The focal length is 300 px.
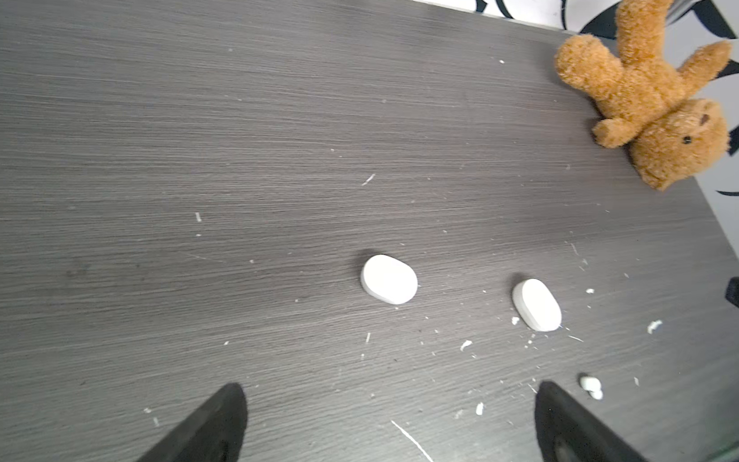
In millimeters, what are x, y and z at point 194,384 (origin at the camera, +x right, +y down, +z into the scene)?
(-149, 122, 268)

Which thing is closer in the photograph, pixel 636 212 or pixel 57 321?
pixel 57 321

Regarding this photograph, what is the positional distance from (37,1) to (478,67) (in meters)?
0.573

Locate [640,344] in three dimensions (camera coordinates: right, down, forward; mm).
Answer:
(373, 146, 390)

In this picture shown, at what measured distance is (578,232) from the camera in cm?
43.2

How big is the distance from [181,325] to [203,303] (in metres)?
0.024

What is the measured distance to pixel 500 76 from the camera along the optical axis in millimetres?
510

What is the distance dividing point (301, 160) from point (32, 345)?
269mm

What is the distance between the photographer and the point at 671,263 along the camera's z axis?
458mm

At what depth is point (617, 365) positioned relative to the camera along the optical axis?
37.1cm

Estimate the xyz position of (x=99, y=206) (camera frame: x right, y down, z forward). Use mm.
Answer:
(-252, -22, 298)

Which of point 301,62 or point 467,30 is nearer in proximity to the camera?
point 301,62

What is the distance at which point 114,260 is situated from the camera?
11.26 inches

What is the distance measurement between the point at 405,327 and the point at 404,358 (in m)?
0.029

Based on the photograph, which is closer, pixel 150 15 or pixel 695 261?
pixel 150 15

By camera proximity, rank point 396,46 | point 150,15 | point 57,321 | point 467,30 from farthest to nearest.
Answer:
point 467,30, point 396,46, point 150,15, point 57,321

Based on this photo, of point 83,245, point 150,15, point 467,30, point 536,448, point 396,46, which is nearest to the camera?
point 83,245

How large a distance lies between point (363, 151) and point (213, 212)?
18.6 centimetres

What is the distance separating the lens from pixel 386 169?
1.276 ft

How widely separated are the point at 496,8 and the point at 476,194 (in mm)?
435

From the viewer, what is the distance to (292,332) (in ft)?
0.979

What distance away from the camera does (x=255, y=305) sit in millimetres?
299

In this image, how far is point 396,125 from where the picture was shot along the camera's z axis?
418 millimetres
